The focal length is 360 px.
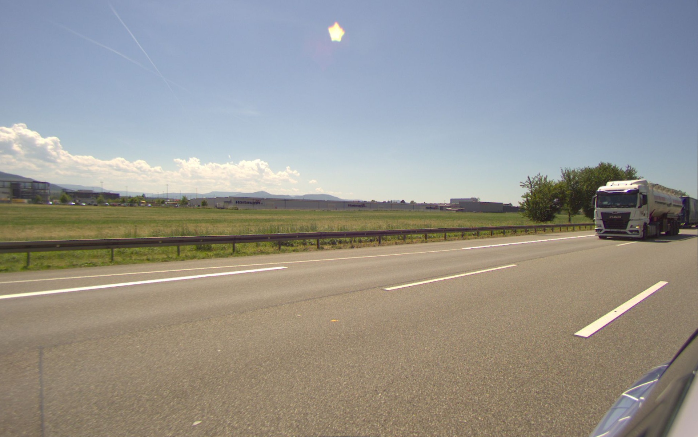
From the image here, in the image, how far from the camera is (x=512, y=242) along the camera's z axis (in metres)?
19.1

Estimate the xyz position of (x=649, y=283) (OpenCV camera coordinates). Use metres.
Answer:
(6.53, 1.43, 7.73)

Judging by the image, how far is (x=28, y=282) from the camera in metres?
7.66

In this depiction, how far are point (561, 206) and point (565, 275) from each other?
4584 centimetres

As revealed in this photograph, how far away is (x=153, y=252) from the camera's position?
14051 millimetres

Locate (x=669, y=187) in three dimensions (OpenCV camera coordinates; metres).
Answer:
(24.58, -1.97, 27.31)

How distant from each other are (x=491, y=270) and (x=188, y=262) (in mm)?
8664

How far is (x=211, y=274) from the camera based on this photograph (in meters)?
9.17

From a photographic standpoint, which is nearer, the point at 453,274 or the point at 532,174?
the point at 453,274

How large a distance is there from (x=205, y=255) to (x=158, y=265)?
87.2 inches

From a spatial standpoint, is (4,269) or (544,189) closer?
(4,269)

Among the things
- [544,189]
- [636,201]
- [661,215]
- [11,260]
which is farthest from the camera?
[544,189]

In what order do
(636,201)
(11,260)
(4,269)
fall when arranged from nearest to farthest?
(4,269)
(11,260)
(636,201)

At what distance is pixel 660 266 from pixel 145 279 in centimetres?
1381

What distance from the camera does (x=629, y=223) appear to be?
2283 cm

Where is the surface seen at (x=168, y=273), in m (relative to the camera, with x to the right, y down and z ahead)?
(-4.36, 1.40, 8.94)

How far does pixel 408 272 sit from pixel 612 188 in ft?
70.8

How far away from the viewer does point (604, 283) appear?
7745 millimetres

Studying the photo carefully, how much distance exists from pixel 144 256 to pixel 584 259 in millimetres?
14716

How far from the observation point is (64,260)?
11.4 m

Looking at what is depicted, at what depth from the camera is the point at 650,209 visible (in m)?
23.0

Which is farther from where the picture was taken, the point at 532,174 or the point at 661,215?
the point at 532,174

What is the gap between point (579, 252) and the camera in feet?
46.1
